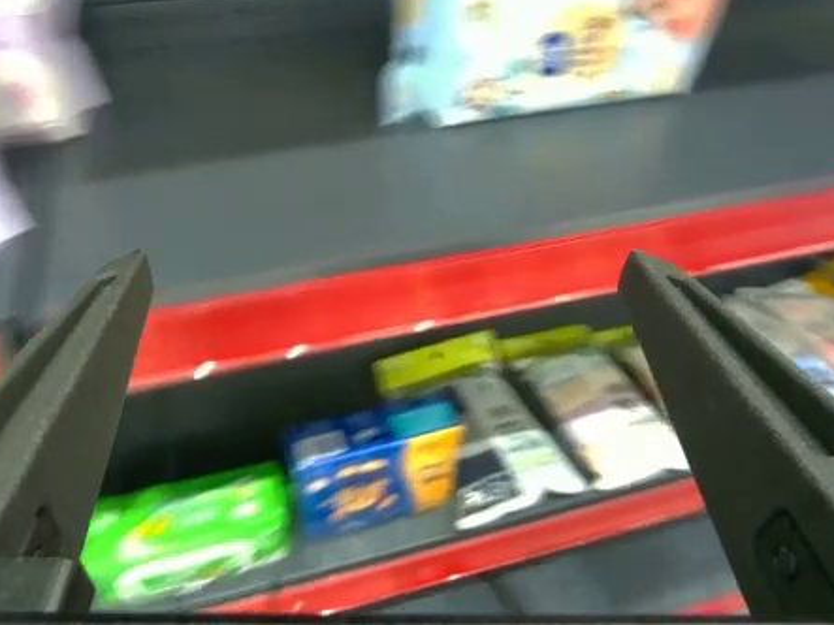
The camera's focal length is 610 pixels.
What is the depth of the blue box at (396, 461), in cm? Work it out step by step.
Real size ~ 16.6 cm
Opposite edges: (295, 485), (460, 447)
Size in the image = sqrt((460 - 295)**2 + (485 - 447)**2) = 169 px
Depth = focal length * real size / size in the image = 610 * 16.6 / 169 = 59.9 cm
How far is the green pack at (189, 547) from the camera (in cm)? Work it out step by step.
Real size ~ 10.4 cm
Opposite edges: (176, 482), (197, 587)
Size in the image = sqrt((197 - 176)**2 + (587 - 482)**2) = 107 px
Depth = focal length * real size / size in the image = 610 * 10.4 / 107 = 59.3 cm
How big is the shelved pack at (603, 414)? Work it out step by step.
Real size ~ 23.1 cm
Opposite edges: (544, 331), (648, 477)
Size in the image = sqrt((648 - 544)**2 + (477 - 331)**2) = 179 px
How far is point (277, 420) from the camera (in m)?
0.783
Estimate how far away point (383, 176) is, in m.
0.402
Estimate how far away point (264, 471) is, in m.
0.598
